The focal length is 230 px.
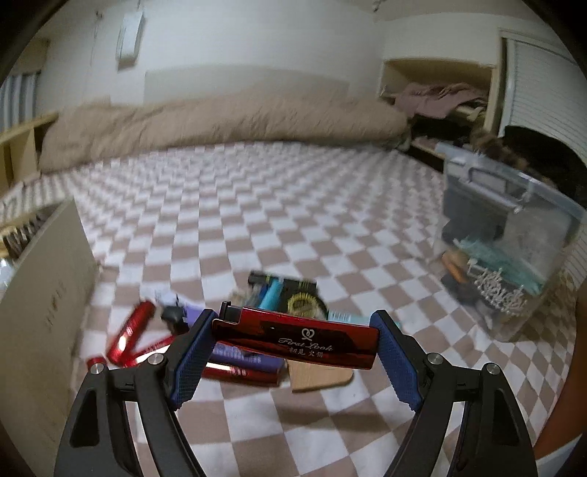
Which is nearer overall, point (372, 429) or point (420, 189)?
point (372, 429)

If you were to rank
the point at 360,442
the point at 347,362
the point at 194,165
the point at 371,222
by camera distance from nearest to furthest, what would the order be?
the point at 347,362 < the point at 360,442 < the point at 371,222 < the point at 194,165

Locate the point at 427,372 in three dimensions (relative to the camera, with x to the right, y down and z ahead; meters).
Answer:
(0.047, 0.043, 0.063)

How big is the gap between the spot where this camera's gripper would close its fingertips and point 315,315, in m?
0.077

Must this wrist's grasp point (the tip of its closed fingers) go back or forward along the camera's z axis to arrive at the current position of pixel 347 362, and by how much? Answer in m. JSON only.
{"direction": "back", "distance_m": 0.032}

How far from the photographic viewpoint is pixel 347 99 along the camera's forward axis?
3.364ft

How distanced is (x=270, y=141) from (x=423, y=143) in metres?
0.805

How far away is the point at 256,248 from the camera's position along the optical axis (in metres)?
0.315

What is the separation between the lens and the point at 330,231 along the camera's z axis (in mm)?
369

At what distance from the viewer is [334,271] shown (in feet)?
0.953

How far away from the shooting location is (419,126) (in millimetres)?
1006

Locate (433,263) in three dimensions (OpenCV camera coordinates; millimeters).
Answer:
(234, 18, 332)

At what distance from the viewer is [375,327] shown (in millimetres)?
104

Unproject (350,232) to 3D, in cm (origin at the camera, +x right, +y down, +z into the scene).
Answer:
(9.3, -3.5, 37.2)

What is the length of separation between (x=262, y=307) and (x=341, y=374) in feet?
0.323

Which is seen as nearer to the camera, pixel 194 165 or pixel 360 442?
pixel 360 442

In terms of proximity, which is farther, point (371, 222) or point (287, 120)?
point (287, 120)

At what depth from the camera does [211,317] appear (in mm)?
101

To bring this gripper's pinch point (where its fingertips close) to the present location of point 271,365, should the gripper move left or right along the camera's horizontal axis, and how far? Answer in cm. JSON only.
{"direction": "left", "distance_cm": 2.0}

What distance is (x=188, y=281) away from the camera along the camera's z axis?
247 mm

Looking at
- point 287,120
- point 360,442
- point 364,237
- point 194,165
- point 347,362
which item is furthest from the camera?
point 287,120

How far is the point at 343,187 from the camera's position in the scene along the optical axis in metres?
0.541

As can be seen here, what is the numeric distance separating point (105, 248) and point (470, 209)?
541 millimetres

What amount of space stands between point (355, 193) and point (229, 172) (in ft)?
1.088

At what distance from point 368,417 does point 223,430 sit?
0.377 ft

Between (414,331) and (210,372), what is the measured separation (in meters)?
0.211

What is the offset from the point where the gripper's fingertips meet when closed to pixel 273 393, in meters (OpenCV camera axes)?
(-0.019, 0.078, 0.029)
